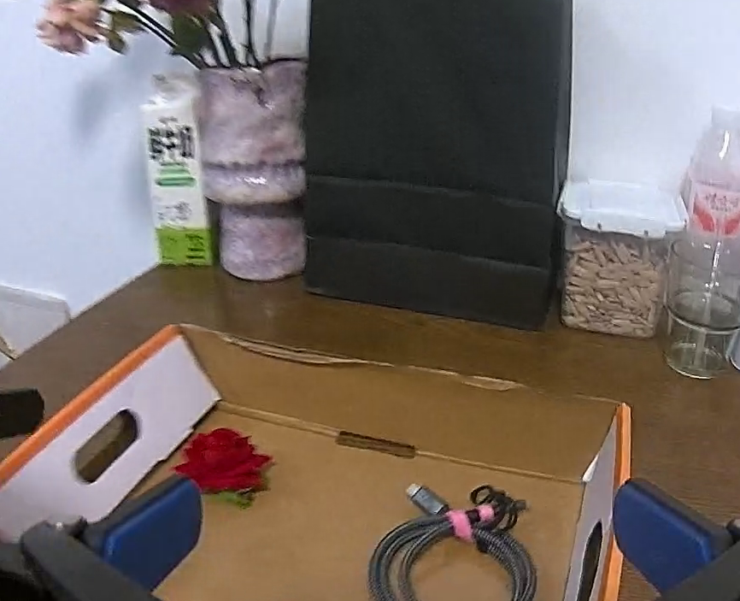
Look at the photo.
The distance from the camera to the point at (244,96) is 63 cm.
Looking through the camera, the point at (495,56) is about 53 cm away.
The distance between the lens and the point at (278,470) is 43 cm.
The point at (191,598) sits 33 cm from the camera.
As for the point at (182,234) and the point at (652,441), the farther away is the point at (182,234).
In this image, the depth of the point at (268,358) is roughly 46 cm.
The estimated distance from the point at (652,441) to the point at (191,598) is 35 cm.
